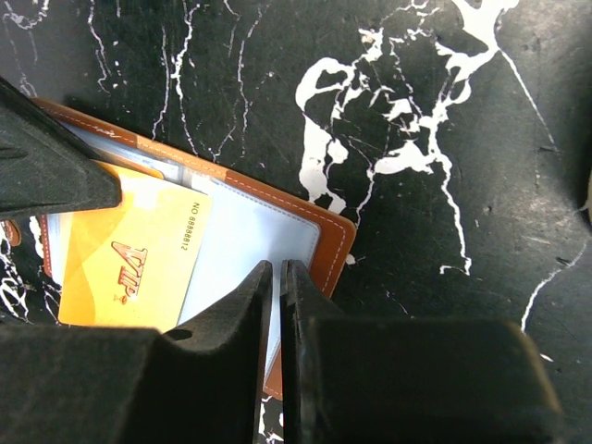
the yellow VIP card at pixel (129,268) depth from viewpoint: 16.8 cm
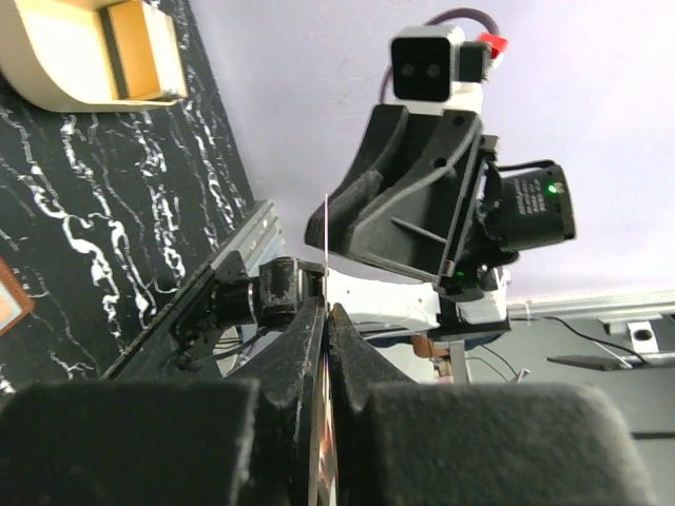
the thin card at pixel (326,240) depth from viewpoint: 18.2 cm
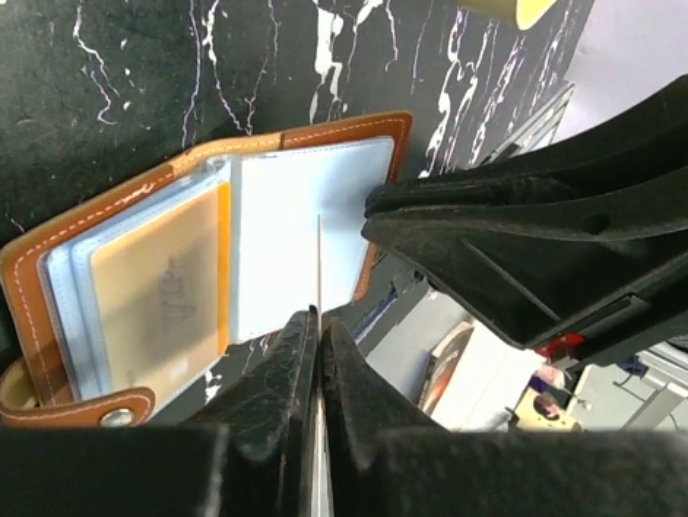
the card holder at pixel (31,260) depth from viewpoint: 14.0 cm
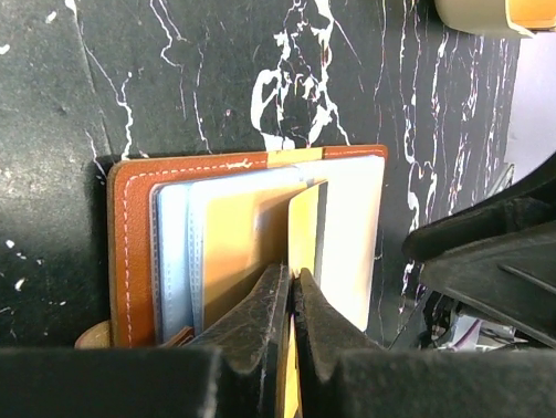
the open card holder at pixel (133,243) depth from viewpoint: 10.7 cm
